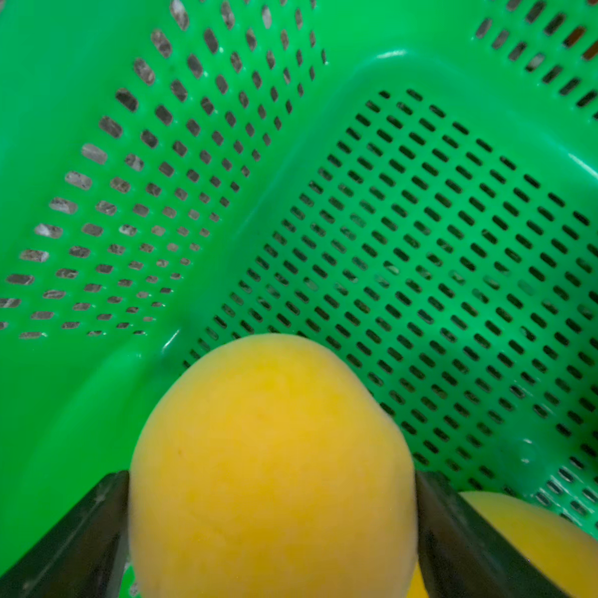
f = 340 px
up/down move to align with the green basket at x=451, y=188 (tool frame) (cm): 6.3 up
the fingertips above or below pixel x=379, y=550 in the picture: above
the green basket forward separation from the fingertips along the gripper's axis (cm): 8.4
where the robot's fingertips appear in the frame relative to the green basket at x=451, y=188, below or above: below
